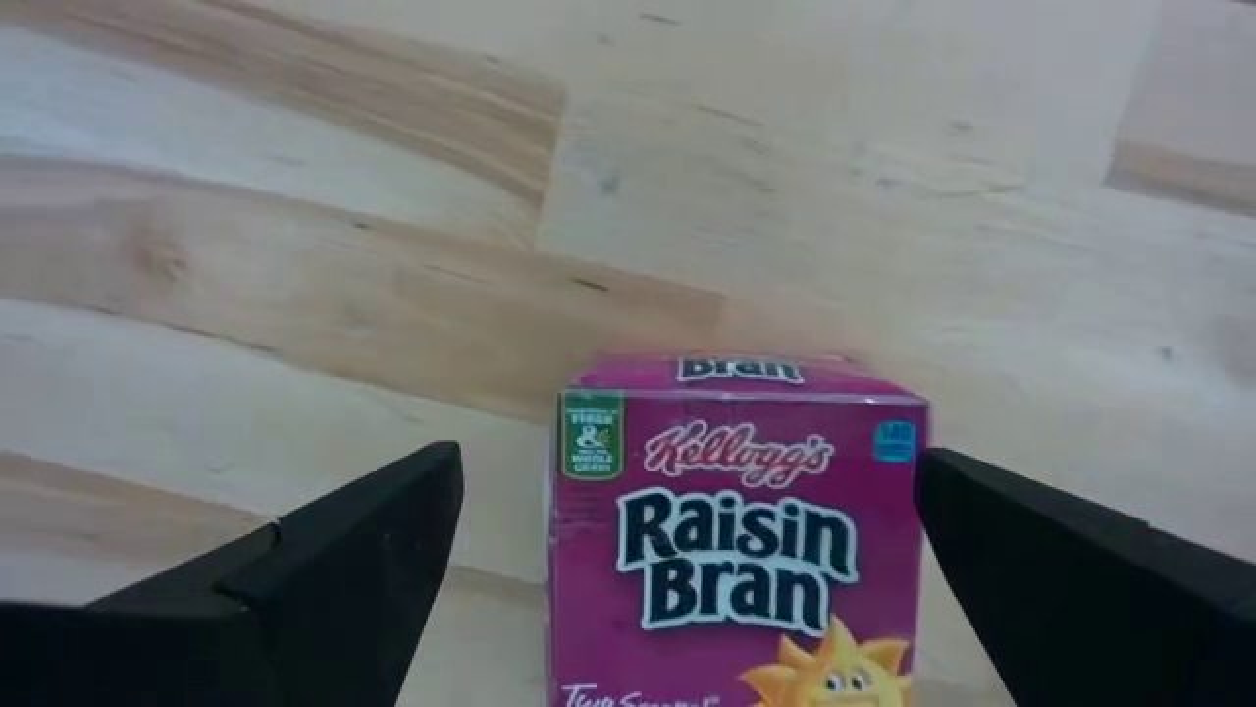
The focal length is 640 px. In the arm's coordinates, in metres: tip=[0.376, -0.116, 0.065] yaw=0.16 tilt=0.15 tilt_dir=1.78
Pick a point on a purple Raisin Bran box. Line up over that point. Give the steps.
Purple Raisin Bran box: at (736, 531)
Spot straight below the gripper: (686, 444)
Gap right in the image: about 0.010 m
Gap up in the image: about -0.018 m
Image right, in the arm's axes = (cos(yaw), sin(yaw)) = (cos(0.16), sin(0.16)) = (0.987, 0.159)
Image up, in the arm's axes = (-sin(yaw), cos(yaw)) = (-0.159, 0.987)
Move = gap right * image right + gap up * image up = 0.010 * (0.987, 0.159) + (-0.018) * (-0.159, 0.987) = (0.013, -0.016) m
New position = tip + move = (0.376, -0.116) + (0.013, -0.016) = (0.389, -0.132) m
Distance to move = sqrt(0.013^2 + (-0.016)^2) = 0.021 m
Lined up already (within 0.02 m)? 0.021 >= 0.02, so no
